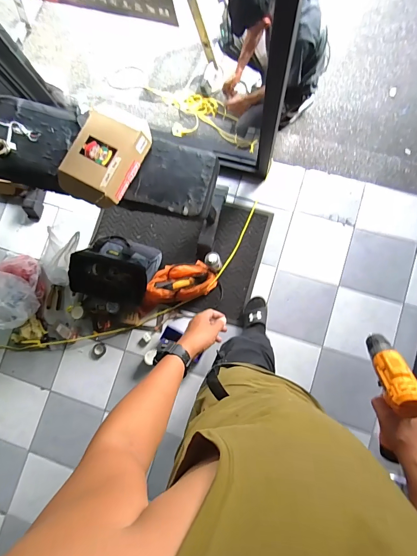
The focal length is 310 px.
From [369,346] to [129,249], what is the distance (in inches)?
43.81

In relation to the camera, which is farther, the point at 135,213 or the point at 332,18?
the point at 332,18

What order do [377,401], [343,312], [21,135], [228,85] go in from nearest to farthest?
[377,401]
[21,135]
[343,312]
[228,85]

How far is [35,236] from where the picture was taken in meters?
1.65

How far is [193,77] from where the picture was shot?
2.05 metres

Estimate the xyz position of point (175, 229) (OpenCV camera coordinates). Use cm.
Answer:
(-16.5, -24.6, 156.2)

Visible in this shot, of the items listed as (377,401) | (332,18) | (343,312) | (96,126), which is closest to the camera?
(377,401)

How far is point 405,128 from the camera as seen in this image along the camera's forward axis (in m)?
1.87

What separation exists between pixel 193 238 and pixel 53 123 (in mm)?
756

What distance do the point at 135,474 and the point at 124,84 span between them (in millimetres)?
2333

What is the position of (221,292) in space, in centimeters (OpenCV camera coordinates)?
(6.3, 7.0, 149.9)

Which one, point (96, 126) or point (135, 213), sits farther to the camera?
point (135, 213)

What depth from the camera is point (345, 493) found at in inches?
10.35

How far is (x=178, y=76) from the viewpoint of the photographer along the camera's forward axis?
2.08m

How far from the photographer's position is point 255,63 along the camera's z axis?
1.71m

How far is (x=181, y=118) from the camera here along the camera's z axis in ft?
6.13

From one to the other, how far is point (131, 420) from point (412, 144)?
2.19 metres

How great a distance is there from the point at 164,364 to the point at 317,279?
1.13m

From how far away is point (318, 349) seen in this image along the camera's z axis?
4.694 feet

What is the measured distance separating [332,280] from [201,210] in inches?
29.88

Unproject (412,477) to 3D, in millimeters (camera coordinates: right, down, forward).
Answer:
(306, 299, 454)

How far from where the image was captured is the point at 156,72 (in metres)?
2.06
